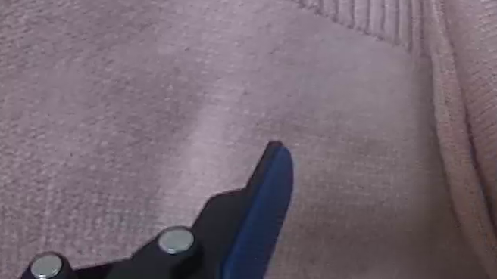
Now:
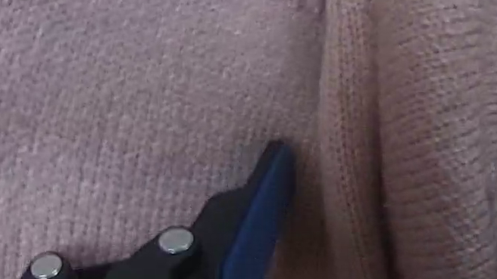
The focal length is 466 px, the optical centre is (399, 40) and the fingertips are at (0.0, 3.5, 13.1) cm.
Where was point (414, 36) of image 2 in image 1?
[480, 69]
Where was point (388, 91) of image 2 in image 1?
[472, 103]
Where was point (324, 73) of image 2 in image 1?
[436, 96]
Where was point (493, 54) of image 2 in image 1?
out of view
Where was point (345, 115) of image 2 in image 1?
[452, 122]
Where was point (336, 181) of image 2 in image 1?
[454, 168]
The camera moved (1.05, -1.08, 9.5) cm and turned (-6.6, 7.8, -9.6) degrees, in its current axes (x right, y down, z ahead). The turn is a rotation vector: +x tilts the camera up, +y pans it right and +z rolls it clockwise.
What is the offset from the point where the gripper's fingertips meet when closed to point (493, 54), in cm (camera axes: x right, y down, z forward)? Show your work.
Match in image 1: out of view, so can't triangulate
Depth ≈ 12.0 cm
Right of the camera = (x - centre x) · depth / focal length = (493 - 399) · 12.0 / 466 = 2.4 cm
Down from the camera = (y - centre y) · depth / focal length = (54 - 40) · 12.0 / 466 = 0.4 cm
From the fingertips = (right, down, depth) - fingertips = (2.4, 0.4, 12.0) - (0.0, 3.5, 13.1) = (2.4, -3.1, -1.1) cm
Between the fingers? no
